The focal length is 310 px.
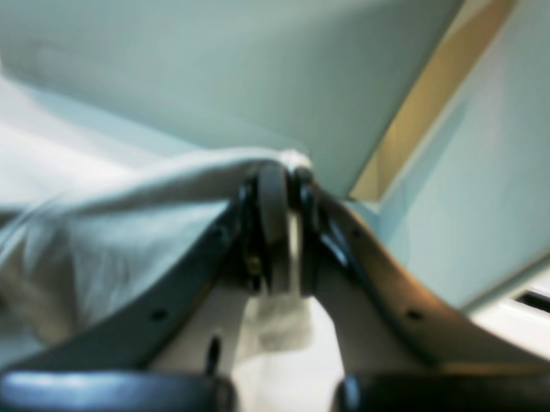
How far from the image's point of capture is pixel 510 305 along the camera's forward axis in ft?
1.962

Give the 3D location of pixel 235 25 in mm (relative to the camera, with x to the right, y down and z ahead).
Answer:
(-60, -273, 477)

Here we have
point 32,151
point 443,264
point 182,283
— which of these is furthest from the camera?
point 32,151

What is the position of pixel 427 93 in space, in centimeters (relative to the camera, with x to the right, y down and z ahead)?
(27.2, -20.1, 54.8)

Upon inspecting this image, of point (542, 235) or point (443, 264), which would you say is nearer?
point (542, 235)

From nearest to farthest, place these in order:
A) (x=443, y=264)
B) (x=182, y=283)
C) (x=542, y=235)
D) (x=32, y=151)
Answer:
1. (x=182, y=283)
2. (x=542, y=235)
3. (x=443, y=264)
4. (x=32, y=151)

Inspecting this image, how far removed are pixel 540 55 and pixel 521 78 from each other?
2.7 cm

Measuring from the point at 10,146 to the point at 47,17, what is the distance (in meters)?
0.232

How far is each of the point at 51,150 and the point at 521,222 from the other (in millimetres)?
641

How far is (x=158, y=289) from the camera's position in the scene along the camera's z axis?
0.066 m

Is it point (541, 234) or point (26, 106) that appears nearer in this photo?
point (541, 234)

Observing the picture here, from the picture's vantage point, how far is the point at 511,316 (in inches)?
22.76

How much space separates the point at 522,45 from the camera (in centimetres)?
37.2

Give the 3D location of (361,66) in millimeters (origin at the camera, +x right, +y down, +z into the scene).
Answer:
(132, -212, 471)

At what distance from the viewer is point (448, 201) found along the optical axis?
1.313 ft

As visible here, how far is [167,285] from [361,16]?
18.96 inches

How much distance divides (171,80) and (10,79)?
1.019 ft

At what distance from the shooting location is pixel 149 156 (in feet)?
1.893

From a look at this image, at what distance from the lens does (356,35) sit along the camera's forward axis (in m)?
0.446

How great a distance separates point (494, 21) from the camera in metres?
0.447

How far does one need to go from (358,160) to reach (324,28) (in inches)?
9.07

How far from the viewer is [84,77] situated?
0.601 meters
